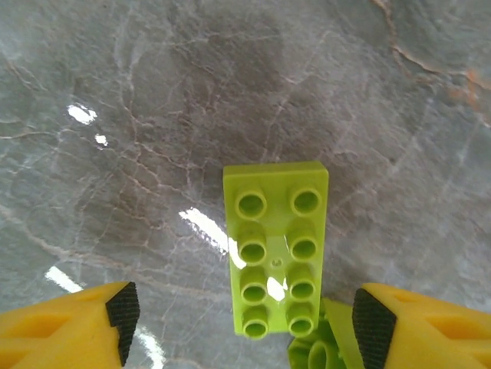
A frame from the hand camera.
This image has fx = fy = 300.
[request] lateral delta fingertips to the light green two-by-four lego located at (276, 257)
[reply] It's 1.0 centimetres to the right.
[request] How much up or down, in tool terms, separates the jaws' aim from the light green two-by-four lego located at (276, 257)?
[reply] That's 0.7 centimetres up, gripper frame.
[request] what is distance of the light green two-by-four lego located at (276, 257) to the camera
[reply] Roughly 9.9 centimetres from the viewpoint.
